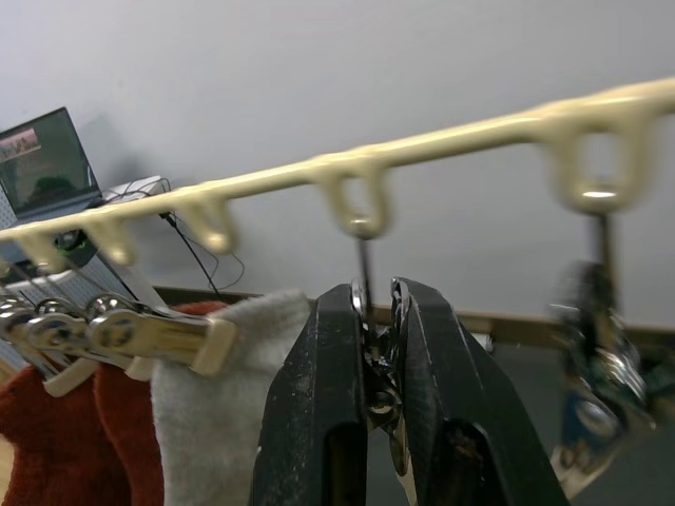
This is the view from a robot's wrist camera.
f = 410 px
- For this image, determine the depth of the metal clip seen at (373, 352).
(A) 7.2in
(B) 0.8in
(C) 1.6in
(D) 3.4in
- (D)
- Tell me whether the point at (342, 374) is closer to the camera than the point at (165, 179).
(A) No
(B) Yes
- (B)
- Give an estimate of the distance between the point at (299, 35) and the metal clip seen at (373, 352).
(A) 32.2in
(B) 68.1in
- (A)
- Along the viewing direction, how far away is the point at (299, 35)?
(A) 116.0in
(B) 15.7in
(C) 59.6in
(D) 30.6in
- (D)
